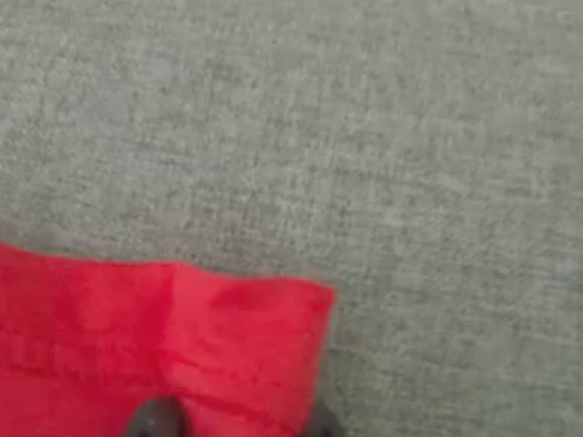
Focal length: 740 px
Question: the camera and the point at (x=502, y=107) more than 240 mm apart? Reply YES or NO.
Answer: NO

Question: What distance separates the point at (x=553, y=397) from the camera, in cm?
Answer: 13.3 cm

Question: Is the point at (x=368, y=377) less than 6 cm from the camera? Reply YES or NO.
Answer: NO

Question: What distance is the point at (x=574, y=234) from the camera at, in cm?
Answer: 14.6 cm

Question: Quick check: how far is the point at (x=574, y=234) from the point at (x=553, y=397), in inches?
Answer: 1.3 in

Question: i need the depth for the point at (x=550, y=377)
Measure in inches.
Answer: 5.3 in

